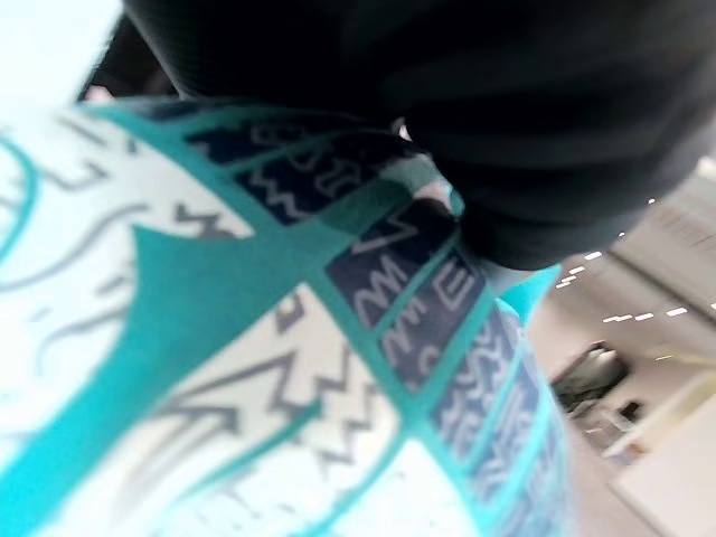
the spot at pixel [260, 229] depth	6.1 centimeters
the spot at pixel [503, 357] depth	8.0 centimeters
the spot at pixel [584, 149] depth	5.9 centimeters
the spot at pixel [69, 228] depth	5.0 centimeters
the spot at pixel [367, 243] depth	6.7 centimeters
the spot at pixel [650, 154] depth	6.1 centimeters
